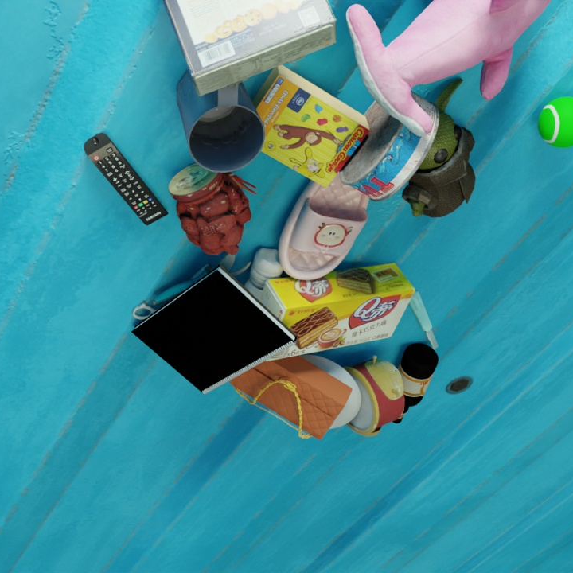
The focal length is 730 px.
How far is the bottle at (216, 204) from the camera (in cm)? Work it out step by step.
Edge pixels: (207, 170), (208, 255)
True size ≈ 10.6 cm
Size in the image = sqrt((208 - 207)^2 + (255 - 170)^2) = 85 px
Depth = focal length * true size / size in the image = 730 * 10.6 / 85 = 91.0 cm
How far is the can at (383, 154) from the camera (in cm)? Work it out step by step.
Edge pixels: (416, 94), (366, 195)
True size ≈ 13.1 cm
Size in the image = sqrt((416 - 366)^2 + (195 - 94)^2) = 113 px
Depth = focal length * true size / size in the image = 730 * 13.1 / 113 = 84.6 cm
